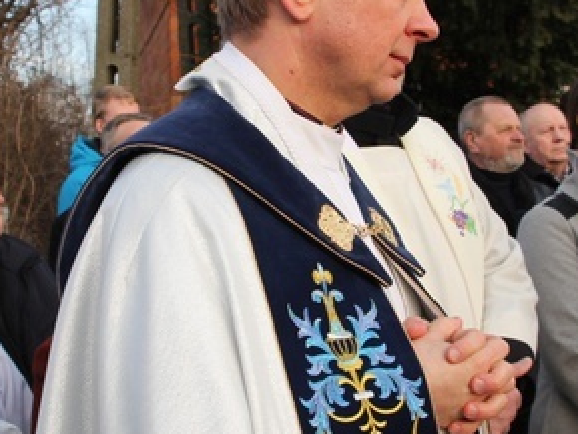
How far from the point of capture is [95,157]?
6625 millimetres

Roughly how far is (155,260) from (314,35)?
0.58 metres

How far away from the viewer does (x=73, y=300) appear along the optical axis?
2019 millimetres

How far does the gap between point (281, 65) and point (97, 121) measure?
5871mm

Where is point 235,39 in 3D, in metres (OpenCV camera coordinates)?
(-0.10, -0.33, 2.35)

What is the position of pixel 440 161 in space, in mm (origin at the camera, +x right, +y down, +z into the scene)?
(371, -136, 3137)

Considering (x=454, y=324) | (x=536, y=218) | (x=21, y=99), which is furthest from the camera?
(x=21, y=99)

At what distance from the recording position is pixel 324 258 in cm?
210

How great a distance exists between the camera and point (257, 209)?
207 cm

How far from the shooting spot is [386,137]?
10.7ft

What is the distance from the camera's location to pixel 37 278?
4627 mm

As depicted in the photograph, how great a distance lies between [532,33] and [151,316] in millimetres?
14491

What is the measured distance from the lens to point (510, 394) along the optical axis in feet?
7.83

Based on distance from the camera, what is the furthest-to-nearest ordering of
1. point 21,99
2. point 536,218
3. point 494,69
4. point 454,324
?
point 494,69 → point 21,99 → point 536,218 → point 454,324

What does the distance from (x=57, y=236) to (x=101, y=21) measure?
10.2m

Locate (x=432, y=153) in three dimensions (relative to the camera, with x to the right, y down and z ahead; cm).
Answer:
(35, -16, 314)

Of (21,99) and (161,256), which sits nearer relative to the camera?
(161,256)

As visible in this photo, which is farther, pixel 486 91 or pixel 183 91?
pixel 486 91

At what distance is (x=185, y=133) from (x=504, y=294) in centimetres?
125

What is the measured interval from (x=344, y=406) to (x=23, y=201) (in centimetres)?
1059

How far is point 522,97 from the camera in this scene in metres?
16.2

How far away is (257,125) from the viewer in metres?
2.20

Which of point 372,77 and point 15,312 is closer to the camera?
point 372,77
